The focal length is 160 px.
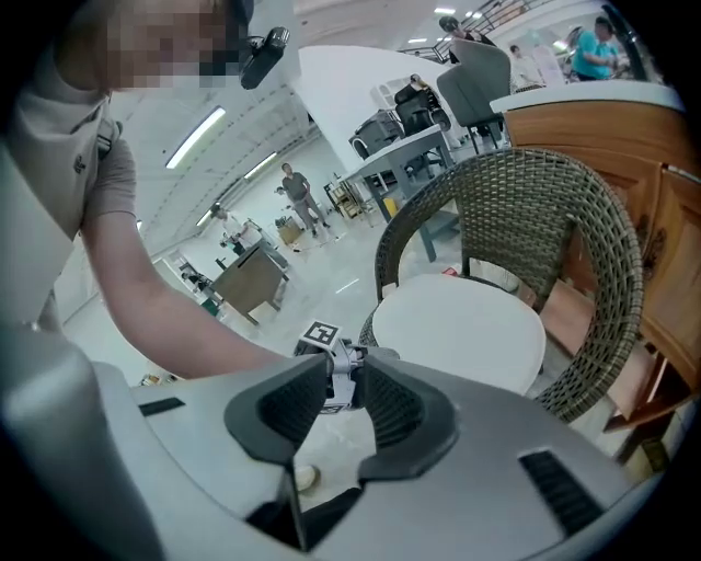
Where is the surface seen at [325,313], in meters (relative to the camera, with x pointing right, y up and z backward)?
(-0.193, -0.324, -1.355)

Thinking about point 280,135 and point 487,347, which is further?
point 280,135

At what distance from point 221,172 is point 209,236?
2291 mm

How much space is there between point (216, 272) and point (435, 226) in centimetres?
675.7

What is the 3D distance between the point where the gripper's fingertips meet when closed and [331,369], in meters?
0.18

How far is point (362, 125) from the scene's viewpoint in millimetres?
1976

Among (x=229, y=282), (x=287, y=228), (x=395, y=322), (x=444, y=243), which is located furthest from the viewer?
(x=287, y=228)

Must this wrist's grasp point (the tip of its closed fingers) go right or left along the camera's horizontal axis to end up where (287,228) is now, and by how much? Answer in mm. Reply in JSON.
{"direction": "left", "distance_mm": 2019}

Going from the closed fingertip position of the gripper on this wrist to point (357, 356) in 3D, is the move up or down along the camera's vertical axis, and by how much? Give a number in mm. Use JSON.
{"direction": "down", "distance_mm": 102}

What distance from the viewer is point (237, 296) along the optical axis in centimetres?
171.4

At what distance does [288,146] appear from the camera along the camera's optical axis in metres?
4.18

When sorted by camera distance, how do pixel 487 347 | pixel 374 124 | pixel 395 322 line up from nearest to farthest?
1. pixel 487 347
2. pixel 395 322
3. pixel 374 124

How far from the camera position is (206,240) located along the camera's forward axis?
181.50 inches

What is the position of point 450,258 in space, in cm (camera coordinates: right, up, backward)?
(69.3, 11.7, -102.3)

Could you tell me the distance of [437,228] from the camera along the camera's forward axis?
3.318ft

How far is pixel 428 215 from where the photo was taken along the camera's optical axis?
1.414 ft

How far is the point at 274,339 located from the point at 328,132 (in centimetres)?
319.6

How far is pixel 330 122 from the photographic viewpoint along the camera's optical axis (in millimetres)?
2213

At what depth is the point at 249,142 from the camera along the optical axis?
306.3 centimetres

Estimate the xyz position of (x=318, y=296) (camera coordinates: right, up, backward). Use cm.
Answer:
(-31.3, -21.6, -165.6)

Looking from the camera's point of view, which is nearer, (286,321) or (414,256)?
(414,256)

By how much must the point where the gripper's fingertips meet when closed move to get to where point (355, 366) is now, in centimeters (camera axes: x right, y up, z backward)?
(1.9, -11.5, -17.6)

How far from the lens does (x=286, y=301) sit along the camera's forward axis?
78.68 inches

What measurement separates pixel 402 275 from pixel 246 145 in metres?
4.76

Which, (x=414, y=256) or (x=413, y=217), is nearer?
(x=413, y=217)

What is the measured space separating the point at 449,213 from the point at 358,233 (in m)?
1.44

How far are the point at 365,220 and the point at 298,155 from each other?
3750 mm
